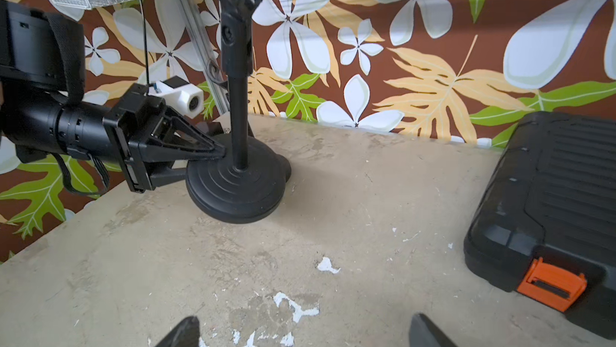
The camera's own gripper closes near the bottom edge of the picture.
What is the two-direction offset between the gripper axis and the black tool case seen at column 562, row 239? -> Right: 234 mm and down: 52 mm
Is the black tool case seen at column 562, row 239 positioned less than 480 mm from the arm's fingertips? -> Yes
